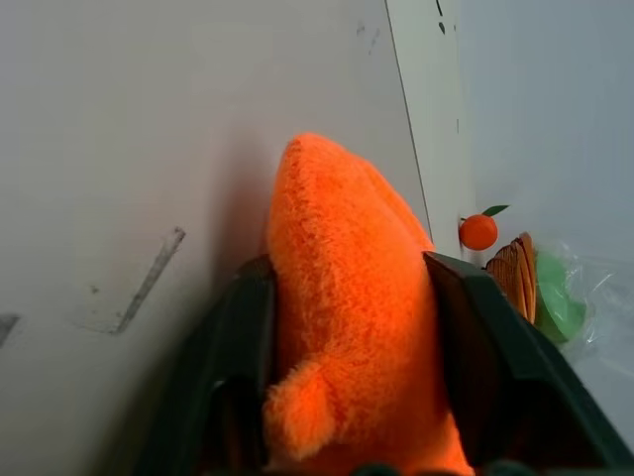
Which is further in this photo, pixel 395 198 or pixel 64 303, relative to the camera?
pixel 395 198

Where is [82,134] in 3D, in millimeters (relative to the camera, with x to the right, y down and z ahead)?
(-41, -19, 69)

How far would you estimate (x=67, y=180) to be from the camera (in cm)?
6.8

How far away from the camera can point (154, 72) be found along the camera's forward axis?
0.084m

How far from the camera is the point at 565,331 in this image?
1.491 feet

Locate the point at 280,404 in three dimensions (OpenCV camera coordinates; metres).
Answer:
(-0.005, 0.026, 0.061)

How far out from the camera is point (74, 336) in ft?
0.215

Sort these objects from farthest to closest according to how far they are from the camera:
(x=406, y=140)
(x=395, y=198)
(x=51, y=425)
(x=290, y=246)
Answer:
(x=406, y=140)
(x=395, y=198)
(x=290, y=246)
(x=51, y=425)

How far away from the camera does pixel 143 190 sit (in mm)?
77

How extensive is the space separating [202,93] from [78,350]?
6.3 centimetres

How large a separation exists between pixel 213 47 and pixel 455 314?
0.088m

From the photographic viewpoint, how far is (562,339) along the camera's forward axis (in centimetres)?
45.7

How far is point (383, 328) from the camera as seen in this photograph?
0.072 metres

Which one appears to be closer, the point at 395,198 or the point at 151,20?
the point at 151,20

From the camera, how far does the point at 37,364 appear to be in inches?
2.40

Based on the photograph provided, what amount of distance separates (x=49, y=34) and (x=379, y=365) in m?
0.081

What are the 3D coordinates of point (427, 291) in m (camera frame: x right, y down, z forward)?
(0.024, 0.011, 0.084)

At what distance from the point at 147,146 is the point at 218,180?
0.72 inches

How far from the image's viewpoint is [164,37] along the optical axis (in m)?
0.088

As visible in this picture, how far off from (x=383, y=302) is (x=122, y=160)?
2.24 inches

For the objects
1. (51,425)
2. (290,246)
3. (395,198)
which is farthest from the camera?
(395,198)

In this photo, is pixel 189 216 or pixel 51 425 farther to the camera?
pixel 189 216
